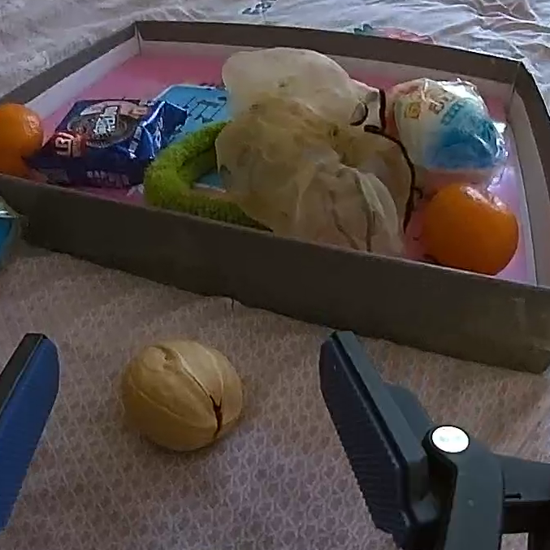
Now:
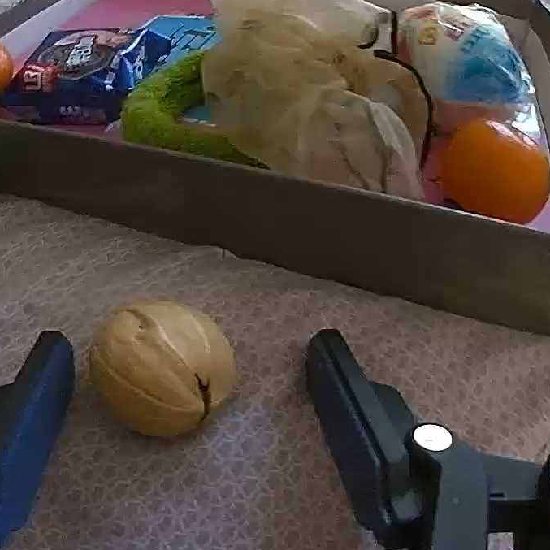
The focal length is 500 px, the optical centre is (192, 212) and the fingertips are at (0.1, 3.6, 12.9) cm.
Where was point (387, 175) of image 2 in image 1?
[371, 235]
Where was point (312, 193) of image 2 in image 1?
[308, 252]
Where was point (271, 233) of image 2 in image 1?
[274, 285]
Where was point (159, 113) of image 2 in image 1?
[178, 180]
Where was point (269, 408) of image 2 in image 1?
[269, 429]
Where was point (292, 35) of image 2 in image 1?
[293, 116]
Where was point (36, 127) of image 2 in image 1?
[66, 190]
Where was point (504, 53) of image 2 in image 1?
[479, 123]
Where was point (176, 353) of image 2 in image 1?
[195, 379]
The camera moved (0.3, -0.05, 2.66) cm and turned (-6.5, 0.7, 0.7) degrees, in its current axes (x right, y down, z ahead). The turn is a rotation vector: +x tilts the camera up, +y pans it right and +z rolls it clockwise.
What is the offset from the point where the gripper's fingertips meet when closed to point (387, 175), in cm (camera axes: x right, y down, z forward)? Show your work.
Match in image 1: (371, 235)
Lens distortion: large, but it has little effect on this depth
With the camera's turn undone = (371, 235) rotated by (6.5, -0.7, -0.7) degrees = (364, 176)
Shift in x = 364 - 387 = -23 px
Pixels from centre = 364 - 192 = 172 px
Depth = (focal length * move right - pixels from centre * move ahead) / shift = (500 * 0.3 - 172 * 2.66) / (-23) = (150 - 457.52) / (-23) = -307.52 / (-23) = 13.4 cm
Right of the camera: about 5.5 cm
Down from the camera: about -1.1 cm
From the fingertips = (right, down, depth) - fingertips = (5.5, -1.1, 13.4) - (0.1, 3.6, 12.9) = (5.4, -4.7, 0.5) cm
If I closed now, would that point be between the fingertips? no
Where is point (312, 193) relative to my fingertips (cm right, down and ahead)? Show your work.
Match in image 1: (308, 252)
Lens distortion: too large to triangulate
Depth: about 12.7 cm
Right of the camera = (x - centre x) * depth / focal length = (312 - 192) * 12.7 / 500 = 3.0 cm
Down from the camera = (y - centre y) * depth / focal length = (193 - 212) * 12.7 / 500 = -0.5 cm
From the fingertips = (right, down, depth) - fingertips = (3.0, -0.5, 12.7) - (0.1, 3.6, 12.9) = (2.9, -4.1, -0.2) cm
If I closed now, would that point be between the fingertips? no
